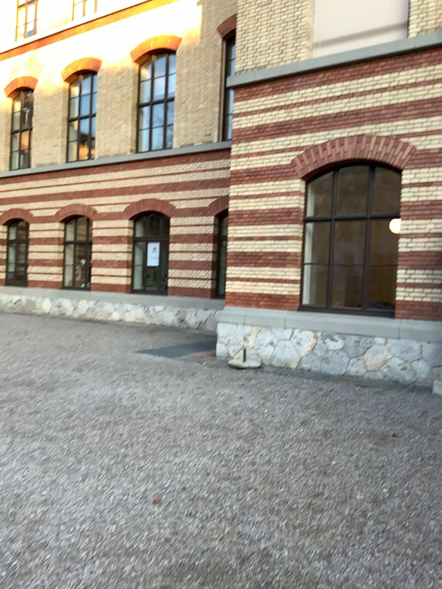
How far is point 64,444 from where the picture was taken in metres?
4.21

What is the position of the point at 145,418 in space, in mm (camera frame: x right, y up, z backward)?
(-739, -1287, -4809)

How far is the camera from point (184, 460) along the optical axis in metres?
4.07

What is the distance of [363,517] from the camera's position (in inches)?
128

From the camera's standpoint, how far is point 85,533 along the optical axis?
2.98 m

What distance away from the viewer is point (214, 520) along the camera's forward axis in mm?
3172

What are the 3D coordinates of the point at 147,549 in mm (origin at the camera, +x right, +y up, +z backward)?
(-422, -1518, -2832)

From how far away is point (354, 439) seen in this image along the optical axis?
4.52 m

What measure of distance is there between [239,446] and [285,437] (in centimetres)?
48

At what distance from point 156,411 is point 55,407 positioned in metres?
1.01

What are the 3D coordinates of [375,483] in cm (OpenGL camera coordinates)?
(119, -150, -376)

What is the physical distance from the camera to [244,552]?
2844 millimetres

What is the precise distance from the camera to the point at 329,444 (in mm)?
4430

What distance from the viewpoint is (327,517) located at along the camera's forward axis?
3236 millimetres
